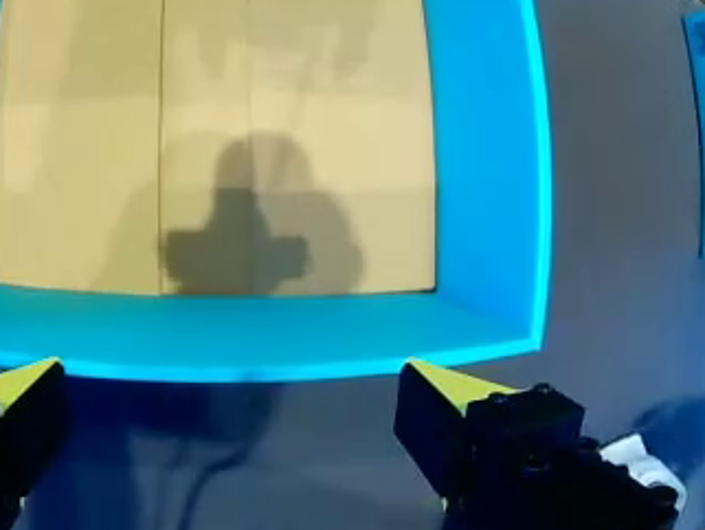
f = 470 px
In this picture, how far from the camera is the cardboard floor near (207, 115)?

Around 12.2 in.

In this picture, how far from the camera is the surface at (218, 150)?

Around 12.5 in.

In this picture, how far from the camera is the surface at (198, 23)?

Around 11.7 in.

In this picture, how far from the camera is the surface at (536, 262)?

Around 9.5 in.

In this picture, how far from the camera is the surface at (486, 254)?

Around 11.6 in.

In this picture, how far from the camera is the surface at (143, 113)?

Around 11.7 in.

